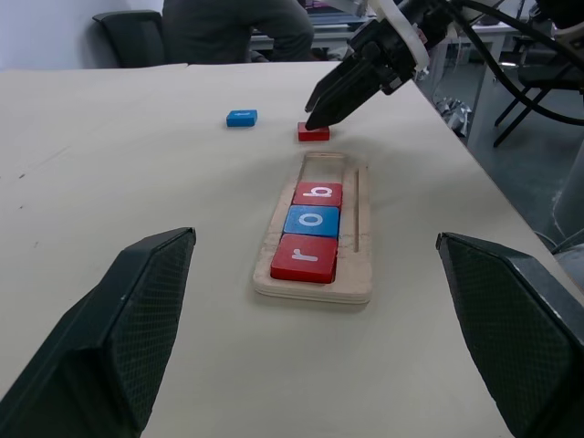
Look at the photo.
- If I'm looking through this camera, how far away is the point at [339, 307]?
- around 175 millimeters
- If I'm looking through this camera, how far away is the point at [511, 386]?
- around 70 millimeters
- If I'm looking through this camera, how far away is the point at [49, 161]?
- around 344 millimeters
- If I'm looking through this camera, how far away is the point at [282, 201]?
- around 253 millimeters
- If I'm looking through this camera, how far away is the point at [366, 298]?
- around 175 millimeters
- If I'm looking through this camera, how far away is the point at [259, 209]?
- around 253 millimeters
